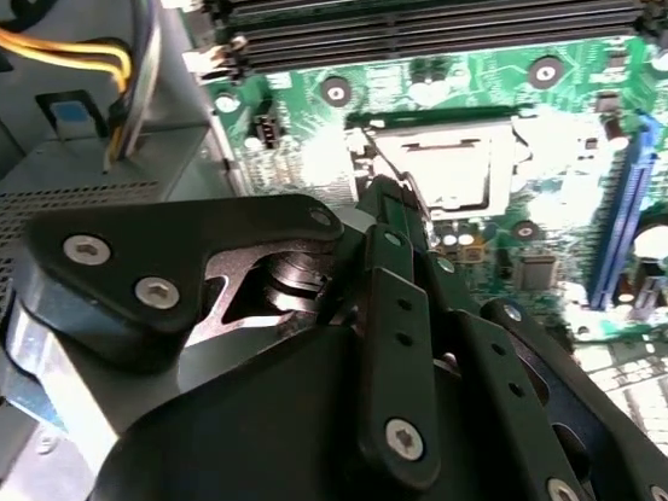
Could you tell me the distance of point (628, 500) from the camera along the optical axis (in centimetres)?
8.1

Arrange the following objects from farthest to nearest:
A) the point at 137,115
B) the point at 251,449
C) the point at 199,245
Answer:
the point at 137,115, the point at 199,245, the point at 251,449

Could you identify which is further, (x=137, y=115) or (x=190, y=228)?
(x=137, y=115)

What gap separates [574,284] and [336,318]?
6.77 inches

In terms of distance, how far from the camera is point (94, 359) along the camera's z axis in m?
0.074

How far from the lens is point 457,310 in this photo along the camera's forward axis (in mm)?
107

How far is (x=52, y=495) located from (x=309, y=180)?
0.143 meters

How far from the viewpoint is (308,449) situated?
0.214ft

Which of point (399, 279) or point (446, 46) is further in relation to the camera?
point (446, 46)

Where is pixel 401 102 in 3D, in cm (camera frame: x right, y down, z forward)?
(2.6, -5.6, 18.0)

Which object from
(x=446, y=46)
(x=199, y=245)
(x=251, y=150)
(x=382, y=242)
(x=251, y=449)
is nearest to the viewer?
(x=251, y=449)

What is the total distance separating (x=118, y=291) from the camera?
0.073 meters

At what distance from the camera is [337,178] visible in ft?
0.684

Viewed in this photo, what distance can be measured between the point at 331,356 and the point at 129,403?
3.2 cm

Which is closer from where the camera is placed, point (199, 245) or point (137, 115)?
point (199, 245)

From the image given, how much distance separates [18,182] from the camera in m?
0.202

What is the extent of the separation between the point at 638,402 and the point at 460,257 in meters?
0.123

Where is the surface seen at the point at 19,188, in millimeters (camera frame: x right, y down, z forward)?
(-128, -25, 198)

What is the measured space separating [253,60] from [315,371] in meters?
0.129

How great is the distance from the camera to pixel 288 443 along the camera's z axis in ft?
0.213

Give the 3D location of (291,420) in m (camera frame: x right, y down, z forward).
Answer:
(-0.006, 0.024, 0.068)

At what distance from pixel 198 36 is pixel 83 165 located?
0.277 feet

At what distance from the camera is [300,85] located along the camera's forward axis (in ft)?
0.592
